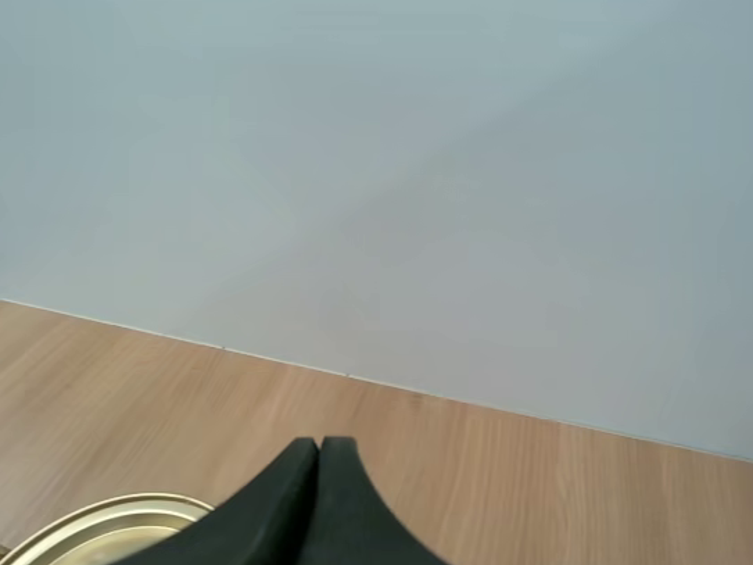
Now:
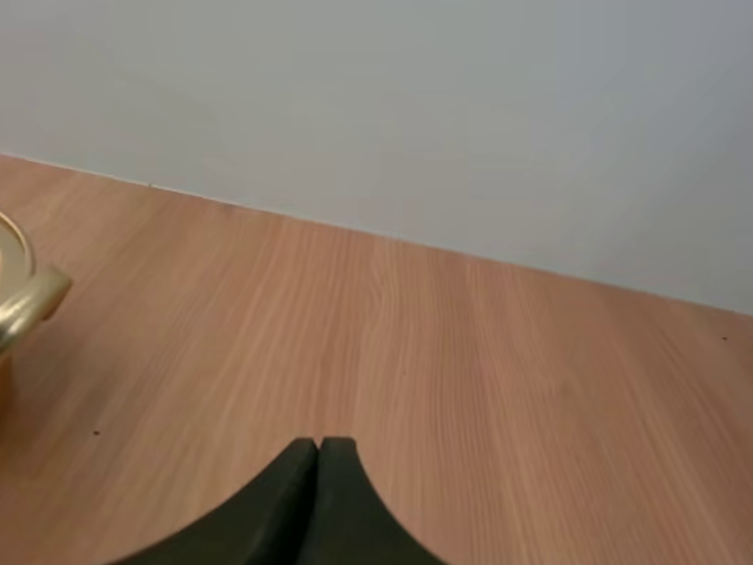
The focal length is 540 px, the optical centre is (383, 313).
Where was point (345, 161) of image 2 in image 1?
[527, 363]
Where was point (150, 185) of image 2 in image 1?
[348, 375]
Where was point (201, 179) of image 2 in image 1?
[392, 372]
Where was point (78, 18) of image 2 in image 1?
[287, 264]
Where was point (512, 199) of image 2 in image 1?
[716, 398]
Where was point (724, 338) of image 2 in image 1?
out of view
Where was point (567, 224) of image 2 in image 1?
out of view
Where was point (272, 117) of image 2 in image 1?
[454, 329]
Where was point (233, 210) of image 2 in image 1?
[421, 400]
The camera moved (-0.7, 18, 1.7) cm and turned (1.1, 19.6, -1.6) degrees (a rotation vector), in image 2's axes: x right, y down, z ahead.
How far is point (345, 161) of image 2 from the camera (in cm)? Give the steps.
In image 1: (527, 363)
Lens distortion: small
With the camera's turn undone = (527, 363) rotated by (-1.1, -19.6, 1.6) degrees = (337, 373)
Shift in y = 373 - 161 = 212 px
Pixels from centre = 373 - 313 = 60 px
Depth = (focal length × move down - pixels from centre × move ahead) / shift = (540 × 18 - 60 × 1.7) / 212 = (9720 - 102) / 212 = 9618 / 212 = 45.4 cm
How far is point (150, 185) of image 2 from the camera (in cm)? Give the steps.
In image 1: (348, 375)
Lens distortion: small
With the camera's turn undone = (348, 375) rotated by (-1.1, -19.6, 1.6) degrees = (148, 388)
Shift in y = 388 - 185 = 203 px
Pixels from centre = 388 - 313 = 75 px
Depth = (focal length × move down - pixels from centre × move ahead) / shift = (540 × 18 - 75 × 1.7) / 203 = (9720 - 127.5) / 203 = 9592.5 / 203 = 47.3 cm
